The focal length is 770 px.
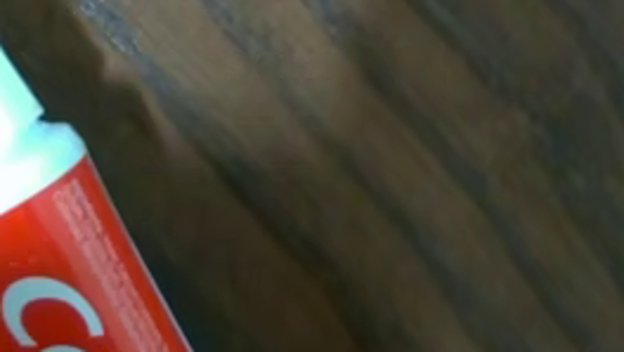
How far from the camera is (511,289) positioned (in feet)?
0.346

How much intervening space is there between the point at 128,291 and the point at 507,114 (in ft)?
0.175

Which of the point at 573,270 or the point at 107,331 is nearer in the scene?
the point at 107,331

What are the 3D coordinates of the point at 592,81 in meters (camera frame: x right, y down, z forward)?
(0.034, -0.012, 0.103)

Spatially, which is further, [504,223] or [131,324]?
[504,223]

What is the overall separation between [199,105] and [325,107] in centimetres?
1.5

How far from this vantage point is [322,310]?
0.100 m

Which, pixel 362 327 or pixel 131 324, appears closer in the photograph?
pixel 131 324

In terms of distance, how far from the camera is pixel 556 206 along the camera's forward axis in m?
0.105

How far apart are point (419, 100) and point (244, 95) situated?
2.2cm

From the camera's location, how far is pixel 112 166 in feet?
0.295

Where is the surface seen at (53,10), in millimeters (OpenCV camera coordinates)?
(-30, -19, 85)

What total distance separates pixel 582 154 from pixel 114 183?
0.059 metres

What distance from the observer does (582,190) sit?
0.105m

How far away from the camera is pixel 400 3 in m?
0.095

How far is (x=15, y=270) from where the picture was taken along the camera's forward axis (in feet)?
0.223

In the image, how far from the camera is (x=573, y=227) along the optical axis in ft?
0.347

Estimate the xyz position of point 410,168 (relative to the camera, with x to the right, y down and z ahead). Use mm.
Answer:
(12, -1, 99)

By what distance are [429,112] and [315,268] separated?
24 mm

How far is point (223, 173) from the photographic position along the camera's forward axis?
9.3 cm

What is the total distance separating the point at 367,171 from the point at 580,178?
0.092 ft
